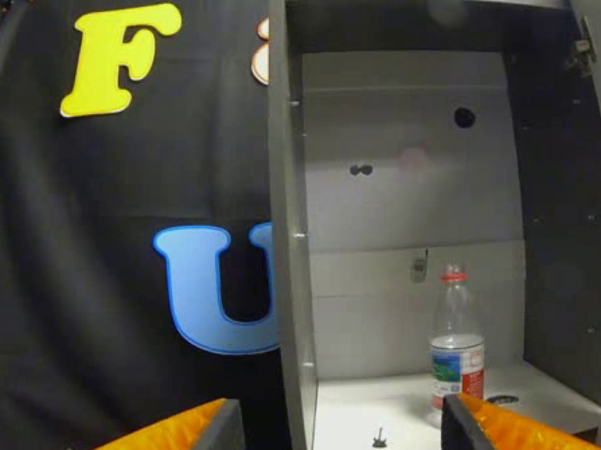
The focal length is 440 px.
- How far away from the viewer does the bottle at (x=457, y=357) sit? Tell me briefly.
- From the viewpoint of this photo, the bottle at (x=457, y=357) is 440mm away.
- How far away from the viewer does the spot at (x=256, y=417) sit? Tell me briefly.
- From the viewpoint of this photo, the spot at (x=256, y=417) is 841mm away.
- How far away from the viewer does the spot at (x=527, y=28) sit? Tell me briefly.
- From the viewpoint of this photo, the spot at (x=527, y=28) is 490mm away.
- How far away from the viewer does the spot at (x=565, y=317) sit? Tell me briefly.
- From the viewpoint of this photo, the spot at (x=565, y=317) is 507mm away.
